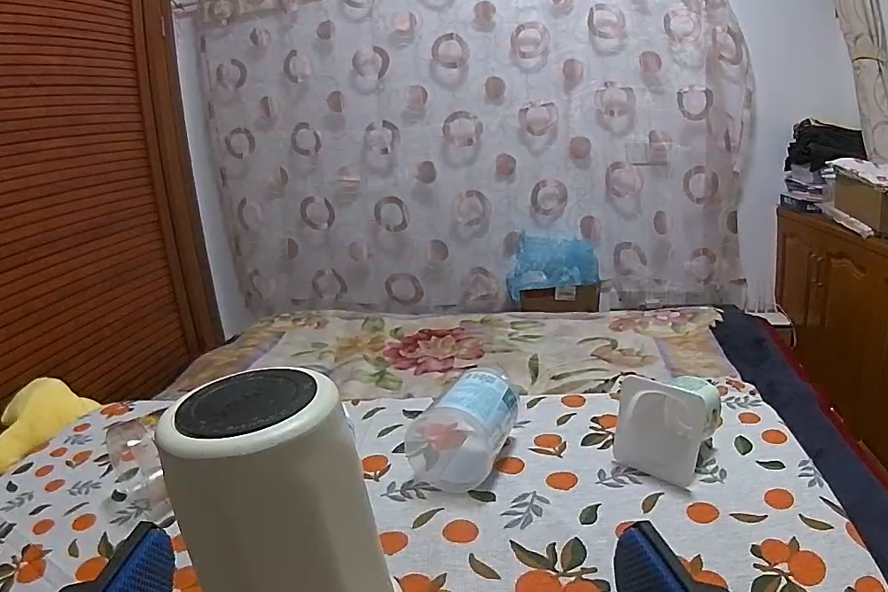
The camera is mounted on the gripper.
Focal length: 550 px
Input: Which side of the cream tumbler, left or right from the camera's view, can a gripper come in from sideways with no risk of bumping the plastic bottle at pixel x=453, y=441?
Output: Left.
Input: Would the cream tumbler need a longer hook than the plastic bottle at pixel x=453, y=441 to pull it in to the camera?
Output: No.
Input: An arrow in the image starts at the plastic bottle at pixel x=453, y=441 and ends at the cream tumbler. Ignoring vertical movement, which way does it point, right or left?
Output: Left.
